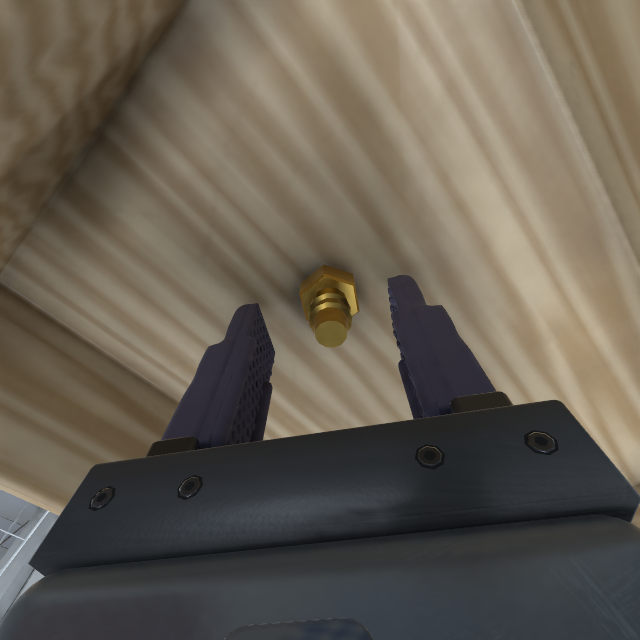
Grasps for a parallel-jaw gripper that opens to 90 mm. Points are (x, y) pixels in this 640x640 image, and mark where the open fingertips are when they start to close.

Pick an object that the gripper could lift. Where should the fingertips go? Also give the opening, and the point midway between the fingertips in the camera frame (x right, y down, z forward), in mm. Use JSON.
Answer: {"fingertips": [[278, 297], [382, 293]], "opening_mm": 52, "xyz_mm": [5, -12, 171]}

